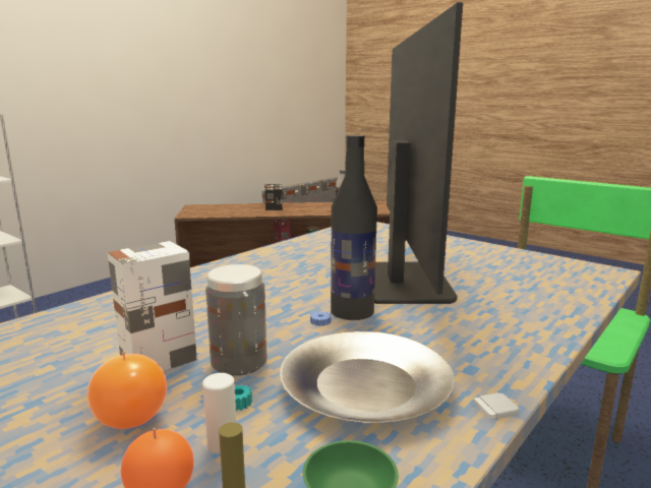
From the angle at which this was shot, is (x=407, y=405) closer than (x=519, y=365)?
Yes

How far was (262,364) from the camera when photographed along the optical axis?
0.692 metres

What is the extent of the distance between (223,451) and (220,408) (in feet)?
0.219

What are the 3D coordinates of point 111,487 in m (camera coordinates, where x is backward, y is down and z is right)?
(-0.484, 0.233, -0.205)

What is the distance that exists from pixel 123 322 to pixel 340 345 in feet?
0.976

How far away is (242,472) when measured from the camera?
0.462m

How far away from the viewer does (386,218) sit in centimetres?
211.0

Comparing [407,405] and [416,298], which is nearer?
[407,405]

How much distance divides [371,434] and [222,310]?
23.9 centimetres

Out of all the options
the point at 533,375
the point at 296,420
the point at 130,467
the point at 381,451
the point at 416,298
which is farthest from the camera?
the point at 416,298

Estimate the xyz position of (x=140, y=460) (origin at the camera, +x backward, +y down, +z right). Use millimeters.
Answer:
(-444, 190, -162)

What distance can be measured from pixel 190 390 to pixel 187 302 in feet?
0.385

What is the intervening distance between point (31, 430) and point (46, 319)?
0.324m

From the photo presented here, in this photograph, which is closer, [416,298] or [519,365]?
[519,365]

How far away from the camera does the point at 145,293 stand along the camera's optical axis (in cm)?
64.8

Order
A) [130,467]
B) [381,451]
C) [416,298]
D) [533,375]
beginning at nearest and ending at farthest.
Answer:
[130,467], [381,451], [533,375], [416,298]

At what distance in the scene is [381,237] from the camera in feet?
4.431

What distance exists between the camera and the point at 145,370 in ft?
1.830

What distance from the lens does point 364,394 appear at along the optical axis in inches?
24.72

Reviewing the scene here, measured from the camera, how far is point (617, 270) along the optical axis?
1.093 m

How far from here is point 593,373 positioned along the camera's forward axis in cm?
211.1

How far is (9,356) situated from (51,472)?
0.971 feet

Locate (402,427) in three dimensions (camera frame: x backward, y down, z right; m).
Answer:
(-0.573, 0.208, 0.087)
